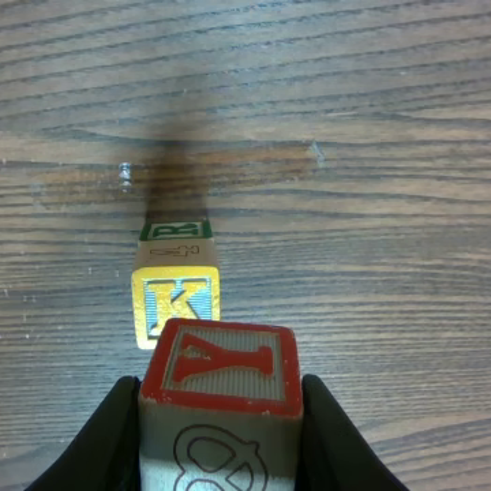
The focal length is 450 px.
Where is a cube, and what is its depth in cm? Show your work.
Position in the image: (220, 393)
Opposite edges: (138, 405), (302, 405)
Size in the image = 302 - 138 = 164 px
True size ≈ 2.9 cm
Depth = focal length · true size / size in the image = 450 · 2.9 / 164 = 8.0 cm
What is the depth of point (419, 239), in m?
0.213
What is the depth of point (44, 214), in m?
0.201
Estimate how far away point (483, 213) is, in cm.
21.0
